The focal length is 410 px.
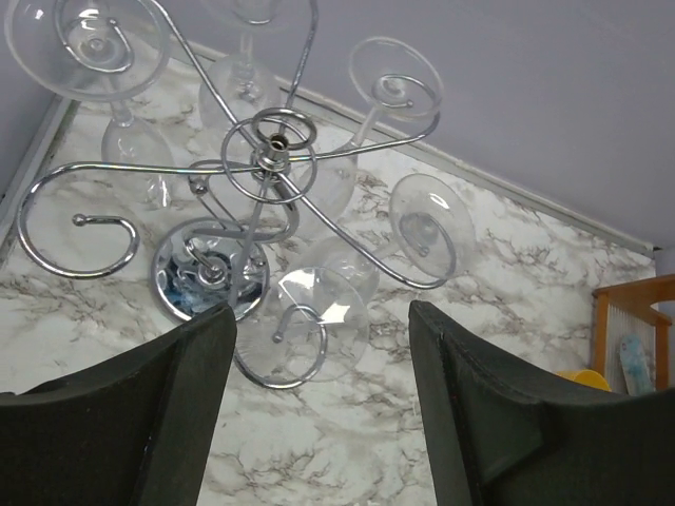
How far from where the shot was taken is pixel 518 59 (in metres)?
0.534

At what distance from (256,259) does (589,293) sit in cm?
64.1

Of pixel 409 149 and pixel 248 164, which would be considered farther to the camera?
pixel 409 149

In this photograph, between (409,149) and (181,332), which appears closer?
(181,332)

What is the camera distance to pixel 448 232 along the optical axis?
0.259 metres

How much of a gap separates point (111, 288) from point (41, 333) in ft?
0.266

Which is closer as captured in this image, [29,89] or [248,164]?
[248,164]

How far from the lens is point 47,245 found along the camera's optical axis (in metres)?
0.464

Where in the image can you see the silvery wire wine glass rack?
(270, 159)

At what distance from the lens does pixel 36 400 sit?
0.204 ft

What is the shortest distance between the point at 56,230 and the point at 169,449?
0.483m

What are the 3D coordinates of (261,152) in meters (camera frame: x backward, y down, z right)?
(-0.233, -0.060, -0.045)

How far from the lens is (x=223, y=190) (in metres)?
0.558

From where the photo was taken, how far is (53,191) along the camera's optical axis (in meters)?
0.479

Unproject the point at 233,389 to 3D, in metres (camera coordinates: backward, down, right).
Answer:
(-0.503, 0.160, -0.131)

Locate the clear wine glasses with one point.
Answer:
(427, 217)

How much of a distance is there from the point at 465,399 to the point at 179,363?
0.213 feet

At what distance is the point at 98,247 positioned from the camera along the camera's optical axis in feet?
1.584

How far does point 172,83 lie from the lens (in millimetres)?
568
